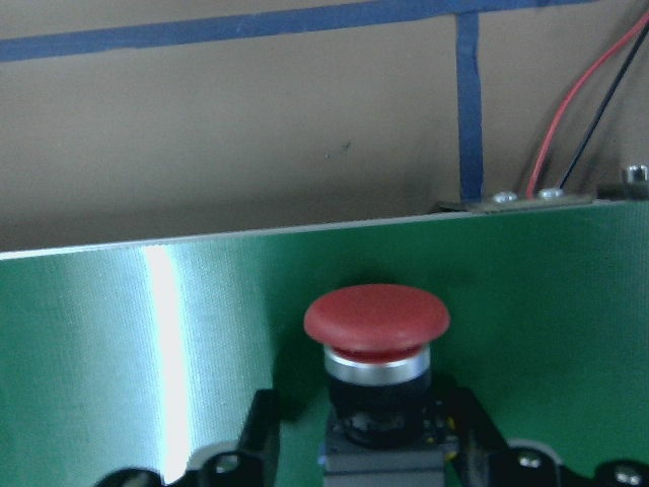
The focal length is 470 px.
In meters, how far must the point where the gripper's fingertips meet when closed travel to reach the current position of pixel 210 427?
0.05

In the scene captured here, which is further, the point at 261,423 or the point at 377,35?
the point at 377,35

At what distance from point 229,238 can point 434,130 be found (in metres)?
0.11

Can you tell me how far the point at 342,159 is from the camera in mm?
216

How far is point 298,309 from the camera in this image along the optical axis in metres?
0.16

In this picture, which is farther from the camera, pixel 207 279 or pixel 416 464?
pixel 207 279

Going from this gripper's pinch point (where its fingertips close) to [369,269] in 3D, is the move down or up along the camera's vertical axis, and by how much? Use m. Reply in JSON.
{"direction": "up", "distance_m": 0.049}

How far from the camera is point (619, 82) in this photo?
0.20m

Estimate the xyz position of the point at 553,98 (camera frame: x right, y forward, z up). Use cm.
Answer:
(10.0, 20.7, 6.4)

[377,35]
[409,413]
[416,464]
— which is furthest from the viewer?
[377,35]

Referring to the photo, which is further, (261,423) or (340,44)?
(340,44)

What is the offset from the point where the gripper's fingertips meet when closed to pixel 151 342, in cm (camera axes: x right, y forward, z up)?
(-7.1, 0.1, 2.4)

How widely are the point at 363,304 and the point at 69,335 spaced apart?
0.10 metres

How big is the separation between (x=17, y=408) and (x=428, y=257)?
0.15m

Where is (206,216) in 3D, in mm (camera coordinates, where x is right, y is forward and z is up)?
(-57, 223, 13)

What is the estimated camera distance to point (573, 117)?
207 millimetres

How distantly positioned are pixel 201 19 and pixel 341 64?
6.7cm

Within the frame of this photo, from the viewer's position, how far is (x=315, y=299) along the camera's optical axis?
0.508 ft

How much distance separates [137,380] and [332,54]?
157 millimetres

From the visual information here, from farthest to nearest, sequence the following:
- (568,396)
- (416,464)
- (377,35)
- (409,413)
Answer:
1. (377,35)
2. (568,396)
3. (409,413)
4. (416,464)

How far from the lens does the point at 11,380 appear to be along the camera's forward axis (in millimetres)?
166

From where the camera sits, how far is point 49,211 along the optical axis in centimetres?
22.9

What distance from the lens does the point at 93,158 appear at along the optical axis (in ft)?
0.74

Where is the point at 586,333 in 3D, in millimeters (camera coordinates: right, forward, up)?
(83, 151, -29)

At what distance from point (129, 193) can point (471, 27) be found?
174mm

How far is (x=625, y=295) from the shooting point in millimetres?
149

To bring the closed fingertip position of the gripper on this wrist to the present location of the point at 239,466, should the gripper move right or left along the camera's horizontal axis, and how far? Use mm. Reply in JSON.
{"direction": "left", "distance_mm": 31}
